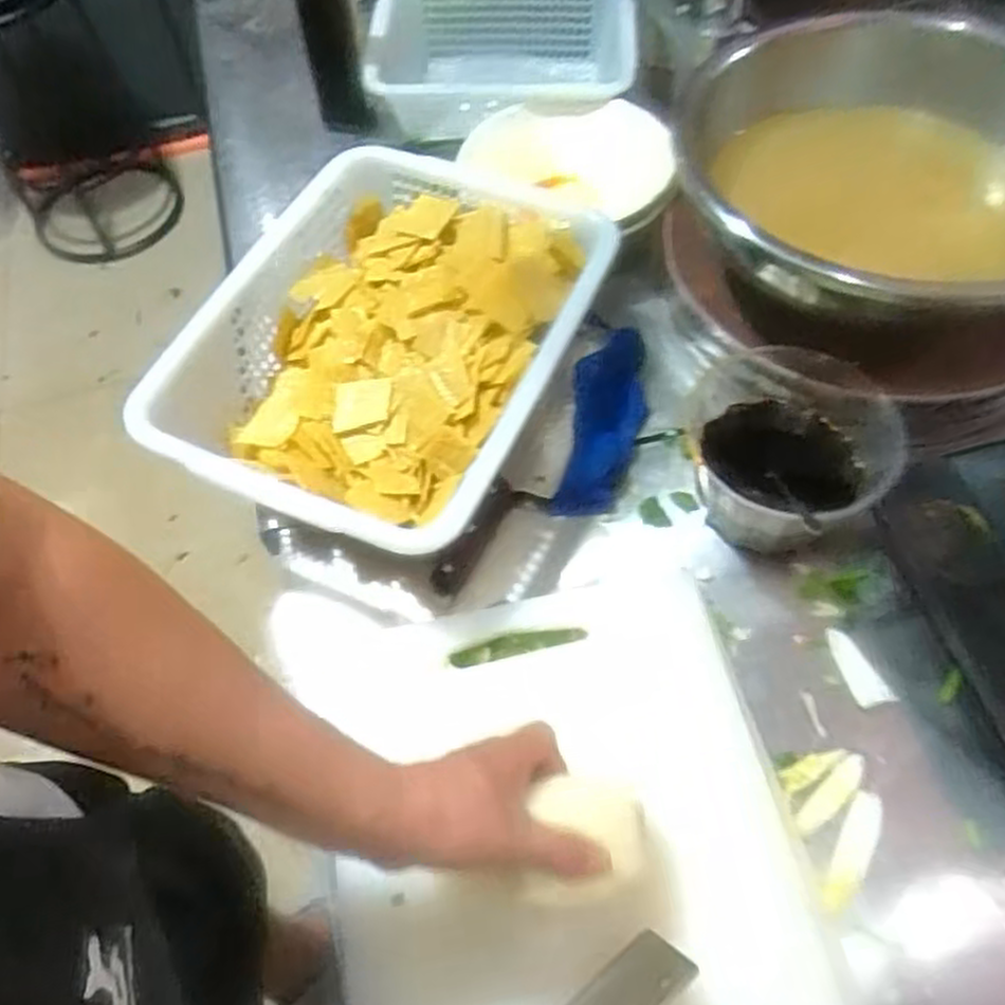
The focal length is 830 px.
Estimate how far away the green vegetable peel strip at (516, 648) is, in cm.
64.4
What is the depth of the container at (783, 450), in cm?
67.2
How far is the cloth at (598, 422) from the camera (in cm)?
75.2
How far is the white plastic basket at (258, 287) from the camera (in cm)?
73.3
